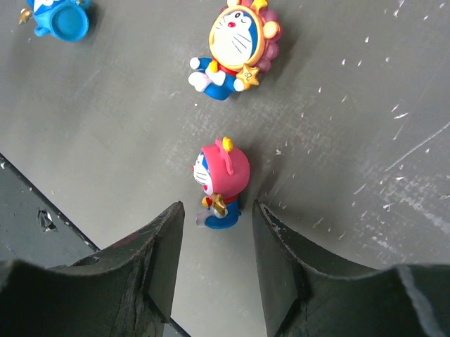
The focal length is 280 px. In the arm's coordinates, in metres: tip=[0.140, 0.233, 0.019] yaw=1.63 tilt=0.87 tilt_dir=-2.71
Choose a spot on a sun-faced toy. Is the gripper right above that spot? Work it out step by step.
Sun-faced toy: at (246, 31)
Spot straight below the gripper: (218, 208)
Gap right in the image ≈ 0.021 m
Gap up in the image ≈ 0.082 m
Image right, in the arm's axes = (cos(yaw), sin(yaw)) = (cos(1.63), sin(1.63)) = (-0.059, 0.998)
Image up, in the arm's axes = (-sin(yaw), cos(yaw)) = (-0.998, -0.059)
Move = gap right * image right + gap up * image up = 0.021 * (-0.059, 0.998) + 0.082 * (-0.998, -0.059) = (-0.083, 0.016) m
Goal = tip + move = (0.140, 0.233) + (-0.083, 0.016) = (0.057, 0.249) m
Distance to move = sqrt((-0.083)^2 + 0.016^2) = 0.085 m
Lined up (within 0.02 m)? 0.085 >= 0.02, so no
